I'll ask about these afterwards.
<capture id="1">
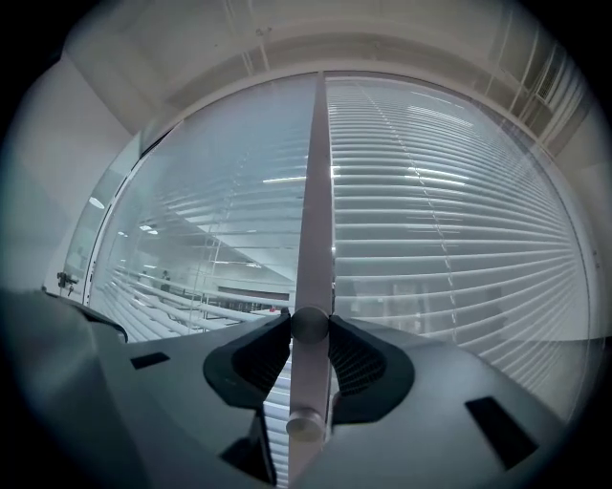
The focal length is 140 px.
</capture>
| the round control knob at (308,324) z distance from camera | 106 millimeters |
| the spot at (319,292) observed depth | 120 millimeters |
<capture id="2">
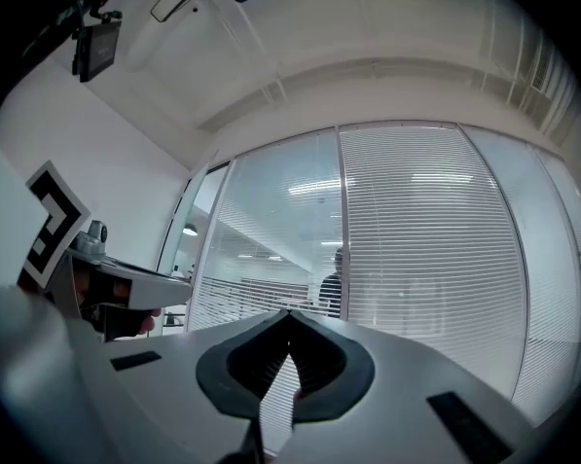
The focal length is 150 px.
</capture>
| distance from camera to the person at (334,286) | 642 millimeters |
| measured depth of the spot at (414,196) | 631 millimeters |
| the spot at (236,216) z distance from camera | 1077 millimeters |
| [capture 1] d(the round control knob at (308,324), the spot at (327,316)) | 17 millimeters |
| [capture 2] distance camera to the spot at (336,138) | 995 millimeters |
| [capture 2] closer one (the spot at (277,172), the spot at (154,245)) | the spot at (277,172) |
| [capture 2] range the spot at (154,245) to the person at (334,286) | 2121 millimeters |
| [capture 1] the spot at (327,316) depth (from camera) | 106 millimeters |
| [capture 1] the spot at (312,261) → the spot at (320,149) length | 160 millimeters |
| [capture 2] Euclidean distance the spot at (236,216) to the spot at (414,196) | 1155 millimeters |
